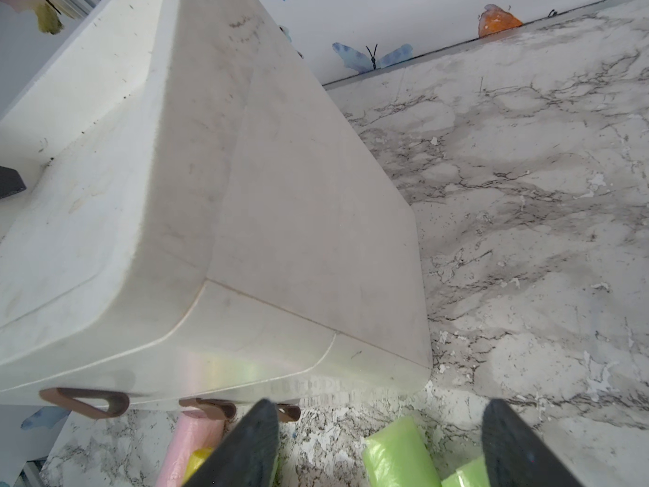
Tell me the distance from the viewpoint to the spot at pixel [307, 268]. Use centimetres. Answer in JSON.
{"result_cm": 16.0}
Could you estimate how far the spot at pixel [188, 471] is from the camera (centimetres)? Answer in JSON.
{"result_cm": 33.6}
Could you figure out which of the spot at pixel [350, 340] and the spot at pixel [136, 50] is farther away? Answer in JSON.
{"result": "spot at pixel [136, 50]"}
what is distance of the spot at pixel [379, 434] to the camera
Use centimetres. Answer in JSON.
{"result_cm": 23.7}
Does the spot at pixel [214, 226] appear closer to the camera than the spot at pixel [595, 217] in this picture? Answer in JSON.
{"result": true}
I need the actual distance from the spot at pixel [350, 340] to the spot at pixel [136, 50], not the on-screen one. Use centimetres. Answer in JSON.
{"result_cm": 21.7}
